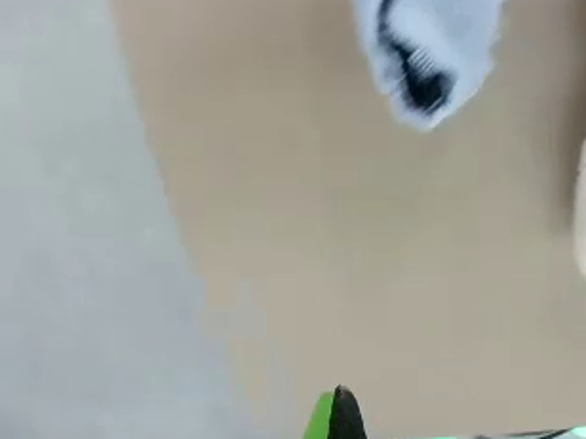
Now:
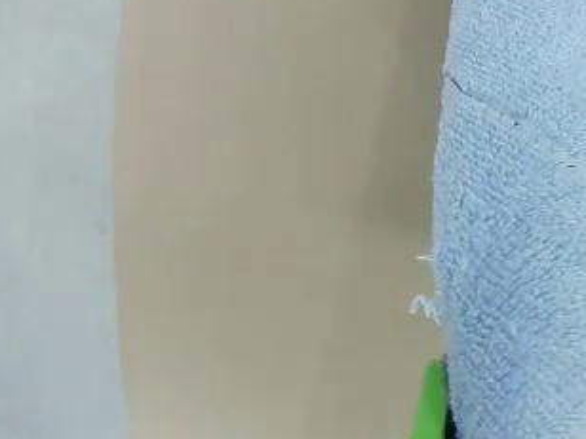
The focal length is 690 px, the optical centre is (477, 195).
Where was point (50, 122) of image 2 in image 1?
[35, 97]
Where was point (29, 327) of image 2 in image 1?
[78, 295]
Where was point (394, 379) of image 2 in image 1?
[374, 96]
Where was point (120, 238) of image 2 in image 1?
[130, 70]
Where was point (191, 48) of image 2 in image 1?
out of view
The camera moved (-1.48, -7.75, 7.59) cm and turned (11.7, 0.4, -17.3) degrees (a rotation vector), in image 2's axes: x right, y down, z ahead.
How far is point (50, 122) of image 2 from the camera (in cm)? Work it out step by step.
Match in image 1: (35, 97)
Lens distortion: too large to triangulate
Estimated depth ≈ 125.5 cm
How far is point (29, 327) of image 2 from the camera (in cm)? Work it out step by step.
Match in image 1: (78, 295)
Lens distortion: too large to triangulate
Estimated depth ≈ 142.5 cm
